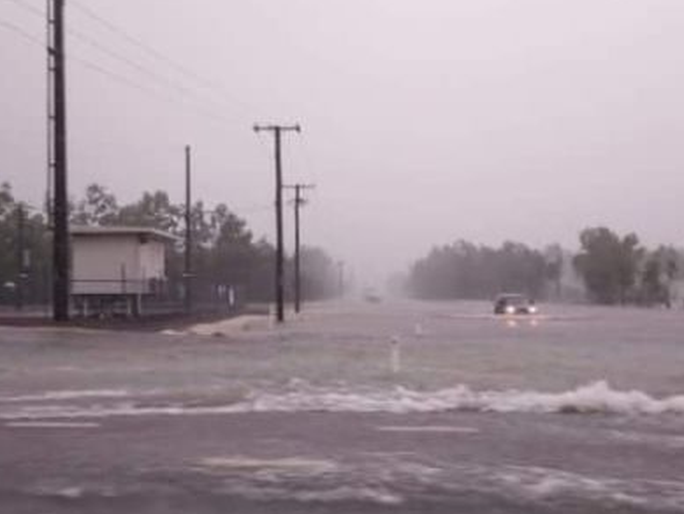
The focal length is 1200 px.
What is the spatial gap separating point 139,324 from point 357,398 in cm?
2132

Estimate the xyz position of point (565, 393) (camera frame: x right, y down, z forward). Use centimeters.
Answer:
(275, 168, 1501)

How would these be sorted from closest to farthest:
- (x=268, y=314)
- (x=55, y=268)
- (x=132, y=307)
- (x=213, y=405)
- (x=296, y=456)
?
(x=296, y=456)
(x=213, y=405)
(x=55, y=268)
(x=132, y=307)
(x=268, y=314)

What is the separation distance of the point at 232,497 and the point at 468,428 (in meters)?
4.32

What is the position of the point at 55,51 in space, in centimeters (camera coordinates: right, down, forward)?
(-828, -592, 3410)

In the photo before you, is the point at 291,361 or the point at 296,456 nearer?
the point at 296,456

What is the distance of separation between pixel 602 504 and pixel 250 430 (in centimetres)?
444

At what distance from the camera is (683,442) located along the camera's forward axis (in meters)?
11.3

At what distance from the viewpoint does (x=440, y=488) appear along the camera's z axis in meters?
8.61

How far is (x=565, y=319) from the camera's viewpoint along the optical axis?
193 ft

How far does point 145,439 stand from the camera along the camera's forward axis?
36.2ft

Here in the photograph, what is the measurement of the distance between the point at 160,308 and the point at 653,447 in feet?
146

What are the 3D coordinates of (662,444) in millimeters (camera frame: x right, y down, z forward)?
(2913, 1710, 11169)

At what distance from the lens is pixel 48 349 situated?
23345 millimetres

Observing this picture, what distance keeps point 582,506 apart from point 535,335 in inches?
1083

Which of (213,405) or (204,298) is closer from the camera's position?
(213,405)

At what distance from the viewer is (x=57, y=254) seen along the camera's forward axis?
34.0 meters

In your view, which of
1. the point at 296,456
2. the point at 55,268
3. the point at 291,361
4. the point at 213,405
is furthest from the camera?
the point at 55,268

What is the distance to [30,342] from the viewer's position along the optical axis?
24.9m

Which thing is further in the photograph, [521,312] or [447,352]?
[521,312]

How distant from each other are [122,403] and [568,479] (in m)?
6.68

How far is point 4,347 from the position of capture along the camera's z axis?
917 inches

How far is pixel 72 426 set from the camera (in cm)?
1193
